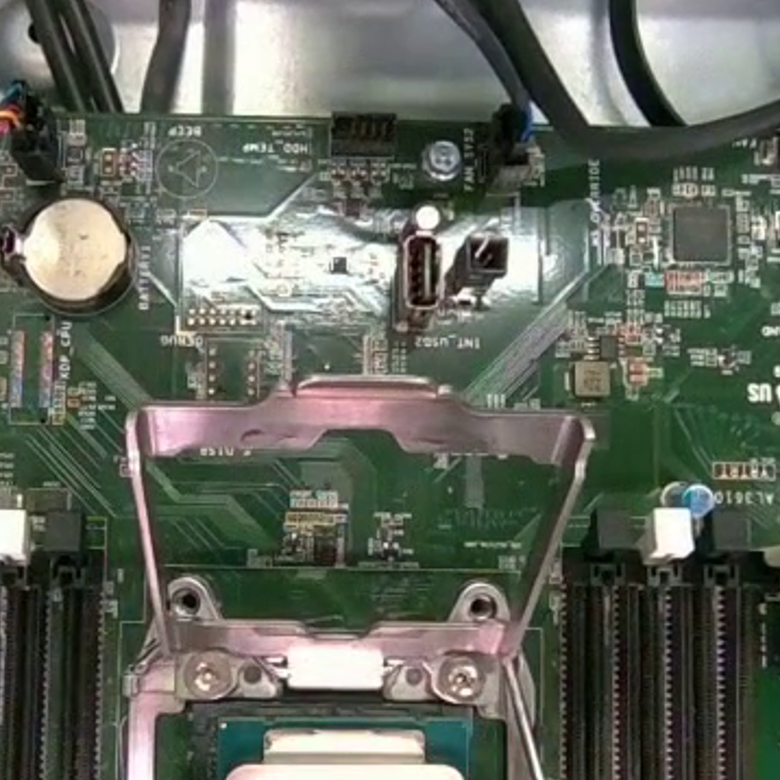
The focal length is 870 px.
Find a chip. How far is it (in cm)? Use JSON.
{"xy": [700, 240], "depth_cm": 17.0}
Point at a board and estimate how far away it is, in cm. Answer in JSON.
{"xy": [637, 312], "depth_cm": 16.9}
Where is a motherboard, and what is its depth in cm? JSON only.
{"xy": [754, 332], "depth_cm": 16.9}
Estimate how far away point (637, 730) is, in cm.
15.9
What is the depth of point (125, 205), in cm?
17.0
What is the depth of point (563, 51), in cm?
18.7
